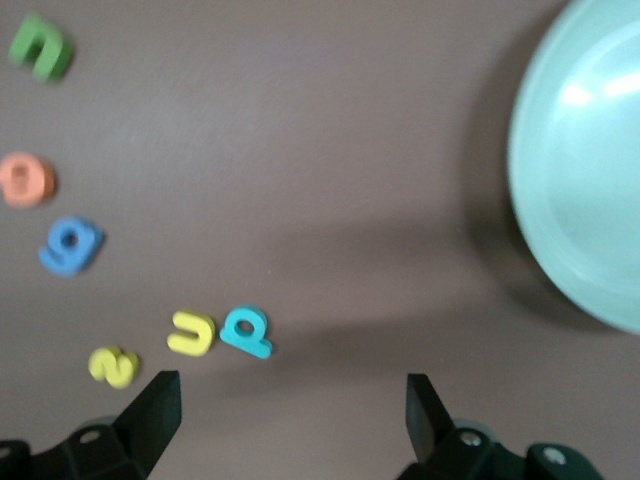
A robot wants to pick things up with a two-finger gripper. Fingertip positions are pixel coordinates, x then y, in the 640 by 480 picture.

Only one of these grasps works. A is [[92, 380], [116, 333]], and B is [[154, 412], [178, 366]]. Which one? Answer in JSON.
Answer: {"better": "A", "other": "misses"}

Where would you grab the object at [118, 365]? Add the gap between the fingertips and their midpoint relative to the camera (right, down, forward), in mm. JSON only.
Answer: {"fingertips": [[106, 391], [129, 334]], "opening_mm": 41, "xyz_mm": [-126, 75, 237]}

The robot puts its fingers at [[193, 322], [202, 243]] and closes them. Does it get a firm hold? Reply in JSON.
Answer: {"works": false, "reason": "finger_hits_object"}

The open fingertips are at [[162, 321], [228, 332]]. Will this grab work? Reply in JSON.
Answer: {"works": false, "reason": "blocked"}

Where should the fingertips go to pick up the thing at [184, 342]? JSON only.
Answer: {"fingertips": [[191, 369], [198, 293]]}

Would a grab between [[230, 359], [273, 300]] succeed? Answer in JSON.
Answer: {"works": true}

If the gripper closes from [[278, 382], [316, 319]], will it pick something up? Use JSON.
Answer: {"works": false, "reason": "misses"}

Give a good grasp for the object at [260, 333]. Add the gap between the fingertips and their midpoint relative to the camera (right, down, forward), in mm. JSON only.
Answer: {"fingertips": [[229, 294], [267, 368]], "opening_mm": 52, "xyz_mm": [-45, 55, 234]}

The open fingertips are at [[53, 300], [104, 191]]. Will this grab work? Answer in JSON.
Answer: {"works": true}

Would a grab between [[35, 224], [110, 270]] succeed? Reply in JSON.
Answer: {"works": true}

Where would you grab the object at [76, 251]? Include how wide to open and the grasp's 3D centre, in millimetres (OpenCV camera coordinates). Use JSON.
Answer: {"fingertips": [[38, 223], [109, 267]], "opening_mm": 48, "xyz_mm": [-146, 2, 226]}

